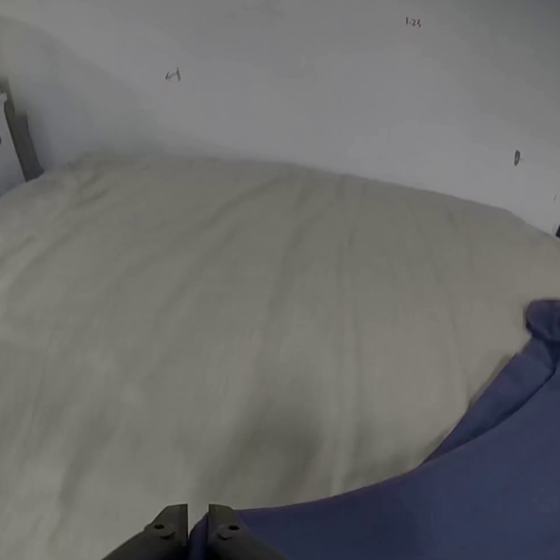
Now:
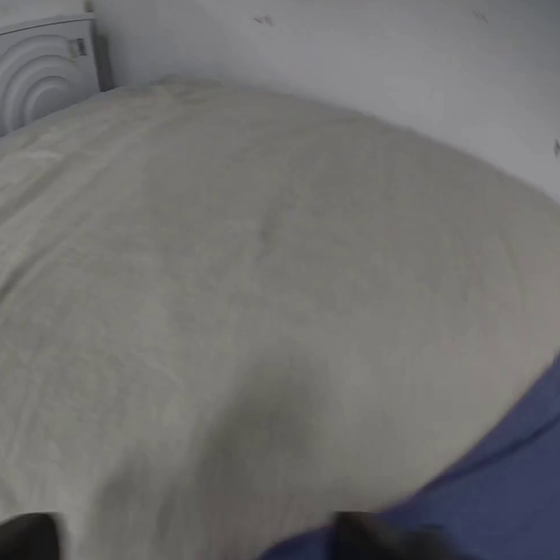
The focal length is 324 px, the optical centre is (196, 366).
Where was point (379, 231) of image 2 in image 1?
[236, 446]
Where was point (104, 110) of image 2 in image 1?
[3, 224]
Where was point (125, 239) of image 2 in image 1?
out of view
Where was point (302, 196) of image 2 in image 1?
[142, 396]
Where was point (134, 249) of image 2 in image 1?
out of view
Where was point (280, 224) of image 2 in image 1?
[98, 467]
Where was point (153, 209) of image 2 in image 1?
out of view
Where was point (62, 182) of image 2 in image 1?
out of view
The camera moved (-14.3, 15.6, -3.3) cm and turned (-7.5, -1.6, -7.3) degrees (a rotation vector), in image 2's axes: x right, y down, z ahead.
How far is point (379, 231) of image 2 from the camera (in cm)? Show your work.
Match in image 1: (236, 446)
Lens distortion: too large to triangulate
Depth by eye ~ 25.6 cm
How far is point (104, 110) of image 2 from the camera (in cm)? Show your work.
Match in image 1: (3, 224)
Lens distortion: too large to triangulate
Depth by eye ~ 57.0 cm
